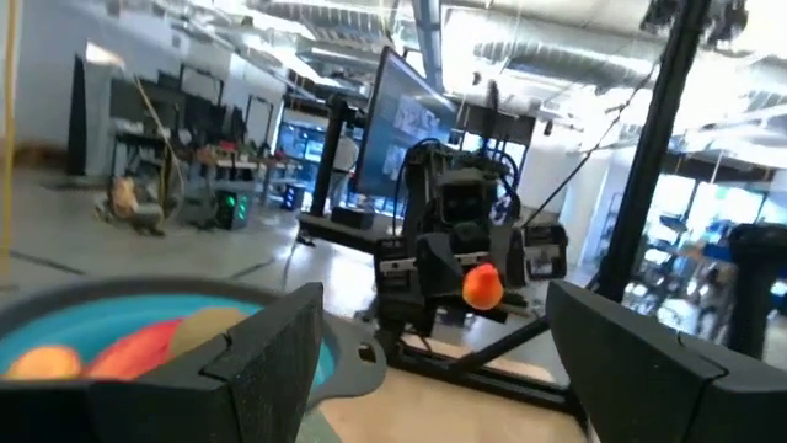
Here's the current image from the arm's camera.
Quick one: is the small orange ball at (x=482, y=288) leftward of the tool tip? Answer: No
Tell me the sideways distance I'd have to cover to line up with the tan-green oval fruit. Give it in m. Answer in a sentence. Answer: To be in line with the tan-green oval fruit, the fingertips should slide 0.116 m left.
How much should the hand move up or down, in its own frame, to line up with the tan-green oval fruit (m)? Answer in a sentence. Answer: In the end effector's frame, the tan-green oval fruit's up/down displacement from the approach line is 0.073 m down.
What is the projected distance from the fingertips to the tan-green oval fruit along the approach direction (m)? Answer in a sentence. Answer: The forward distance from the fingertips along the approach axis to the tan-green oval fruit is 0.097 m.
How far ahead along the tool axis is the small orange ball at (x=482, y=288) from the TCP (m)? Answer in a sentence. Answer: Looking down the gripper's axis, the fingertips are behind the small orange ball at (x=482, y=288) by 0.167 m.
